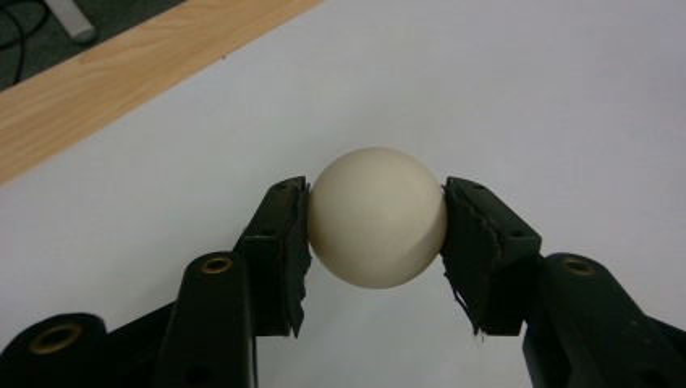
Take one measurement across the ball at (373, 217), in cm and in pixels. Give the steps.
Real size ≈ 3.7 cm
Edge pixels: (308, 209), (446, 226)
Apparent size = √((446 − 308)² + (226 − 209)²) = 139 px
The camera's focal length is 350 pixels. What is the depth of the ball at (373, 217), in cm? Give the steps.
Distance from the camera = focal length × real size / apparent size = 350 × 3.7 / 139 = 9.3 cm
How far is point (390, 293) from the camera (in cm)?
19.8
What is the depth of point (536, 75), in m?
0.271
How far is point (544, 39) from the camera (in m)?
0.288
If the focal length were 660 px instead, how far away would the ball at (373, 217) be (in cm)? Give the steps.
Distance from the camera = focal length × real size / apparent size = 660 × 3.7 / 139 = 17.6 cm
